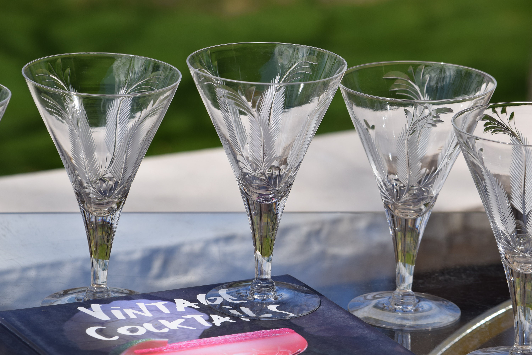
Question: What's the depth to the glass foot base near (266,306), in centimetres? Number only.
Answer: 58.3

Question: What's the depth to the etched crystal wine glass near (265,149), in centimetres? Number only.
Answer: 57.3

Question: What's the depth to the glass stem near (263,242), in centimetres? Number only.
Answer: 60.8

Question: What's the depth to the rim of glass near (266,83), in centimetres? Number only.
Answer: 53.6

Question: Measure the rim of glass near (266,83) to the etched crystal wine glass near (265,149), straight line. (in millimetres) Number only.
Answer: 49

